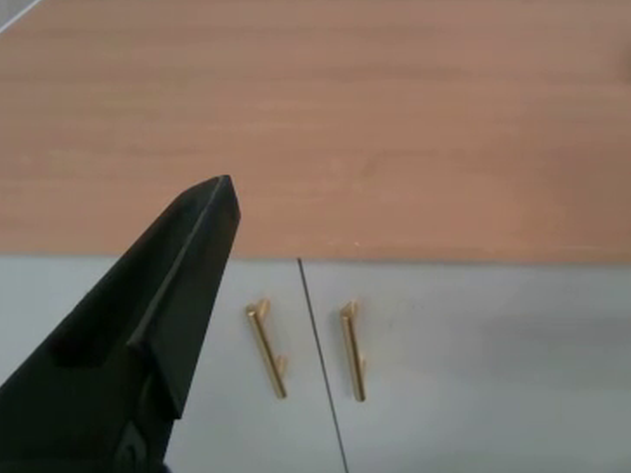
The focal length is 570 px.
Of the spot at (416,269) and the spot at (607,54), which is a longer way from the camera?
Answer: The spot at (607,54), I'd say.
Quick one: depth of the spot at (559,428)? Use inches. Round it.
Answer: Estimated at 26 inches.
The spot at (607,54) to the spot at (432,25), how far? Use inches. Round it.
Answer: Estimated: 8 inches.
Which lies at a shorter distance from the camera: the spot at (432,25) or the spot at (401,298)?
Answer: The spot at (401,298), it seems.
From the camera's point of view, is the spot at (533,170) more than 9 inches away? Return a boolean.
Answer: true
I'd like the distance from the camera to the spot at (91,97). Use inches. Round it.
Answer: 25 inches from the camera.
